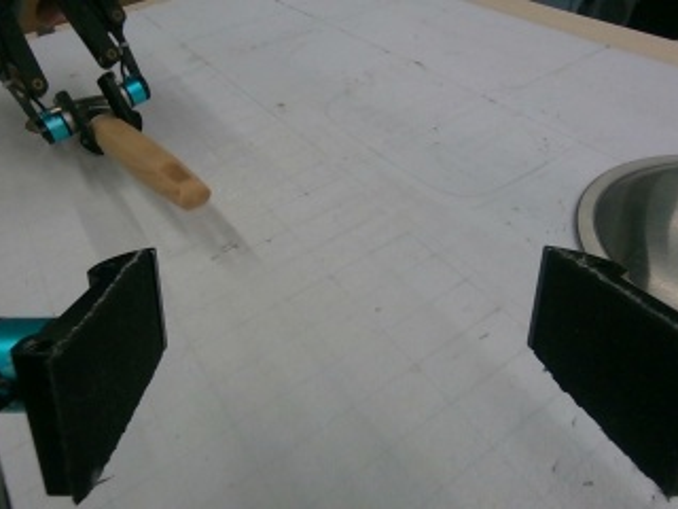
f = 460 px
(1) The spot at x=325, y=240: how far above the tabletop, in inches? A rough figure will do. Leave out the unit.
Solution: 0
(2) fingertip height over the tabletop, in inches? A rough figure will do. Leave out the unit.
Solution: 3
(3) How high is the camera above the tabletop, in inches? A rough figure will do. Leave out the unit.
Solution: 6
